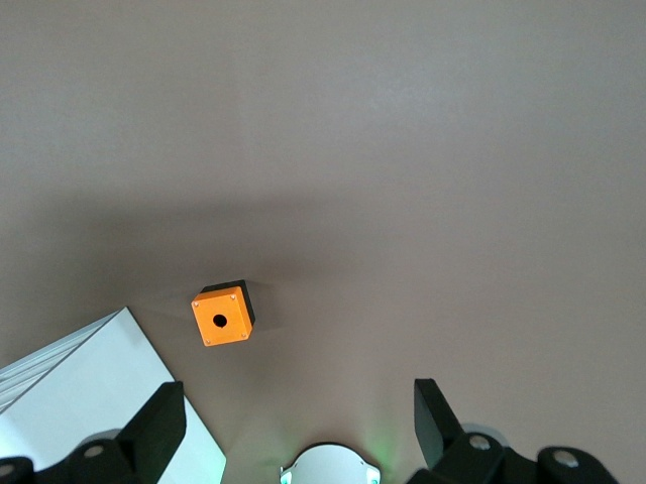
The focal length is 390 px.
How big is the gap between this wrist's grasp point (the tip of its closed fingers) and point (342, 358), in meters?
0.538

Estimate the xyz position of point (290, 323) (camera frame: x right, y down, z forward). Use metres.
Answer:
(-0.060, 0.135, 0.665)

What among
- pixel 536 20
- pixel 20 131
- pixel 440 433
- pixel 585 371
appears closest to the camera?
pixel 440 433

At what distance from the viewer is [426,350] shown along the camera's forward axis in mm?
674

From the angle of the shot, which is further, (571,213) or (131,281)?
(131,281)

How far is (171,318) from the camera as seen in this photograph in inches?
26.25

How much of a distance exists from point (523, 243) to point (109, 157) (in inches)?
25.99

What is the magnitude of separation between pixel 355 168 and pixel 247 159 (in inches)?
6.46

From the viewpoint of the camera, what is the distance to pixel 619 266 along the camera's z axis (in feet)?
2.049

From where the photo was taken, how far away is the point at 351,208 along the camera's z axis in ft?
1.997

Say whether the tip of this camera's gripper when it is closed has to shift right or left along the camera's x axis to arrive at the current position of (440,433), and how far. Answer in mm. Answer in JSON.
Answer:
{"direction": "right", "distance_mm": 44}

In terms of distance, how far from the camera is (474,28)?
535 mm

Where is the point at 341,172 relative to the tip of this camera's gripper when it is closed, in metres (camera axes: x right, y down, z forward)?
(0.036, -0.167, 0.430)

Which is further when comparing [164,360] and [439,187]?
[164,360]

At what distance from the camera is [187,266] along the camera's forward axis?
641 mm

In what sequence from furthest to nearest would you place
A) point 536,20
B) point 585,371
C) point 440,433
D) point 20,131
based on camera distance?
point 585,371
point 20,131
point 536,20
point 440,433

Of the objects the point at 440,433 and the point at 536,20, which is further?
the point at 536,20

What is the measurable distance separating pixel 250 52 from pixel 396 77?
0.687 ft

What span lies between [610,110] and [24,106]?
862mm

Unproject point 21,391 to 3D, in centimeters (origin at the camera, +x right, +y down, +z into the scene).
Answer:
(-35.1, 17.1, 44.7)

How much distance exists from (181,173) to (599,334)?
73.8 cm

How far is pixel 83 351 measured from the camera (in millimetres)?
524

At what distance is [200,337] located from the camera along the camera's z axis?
67.6 centimetres

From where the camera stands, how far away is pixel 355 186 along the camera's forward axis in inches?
23.58

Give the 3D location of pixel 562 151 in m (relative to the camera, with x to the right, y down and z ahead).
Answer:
(0.354, -0.137, 0.578)

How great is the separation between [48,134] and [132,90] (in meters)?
0.151

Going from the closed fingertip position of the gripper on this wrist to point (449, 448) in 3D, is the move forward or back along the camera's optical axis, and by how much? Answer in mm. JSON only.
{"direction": "back", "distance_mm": 59}
